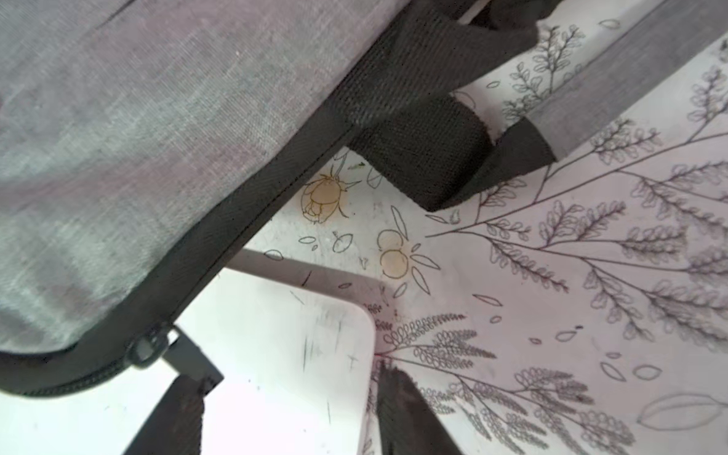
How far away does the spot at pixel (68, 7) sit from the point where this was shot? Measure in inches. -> 4.0 inches
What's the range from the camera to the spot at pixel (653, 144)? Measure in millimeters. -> 154 millimeters
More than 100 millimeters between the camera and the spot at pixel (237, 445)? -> yep
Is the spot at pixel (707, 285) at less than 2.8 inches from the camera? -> nope
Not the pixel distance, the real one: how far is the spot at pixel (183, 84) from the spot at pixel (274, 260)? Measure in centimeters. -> 9.2 centimeters
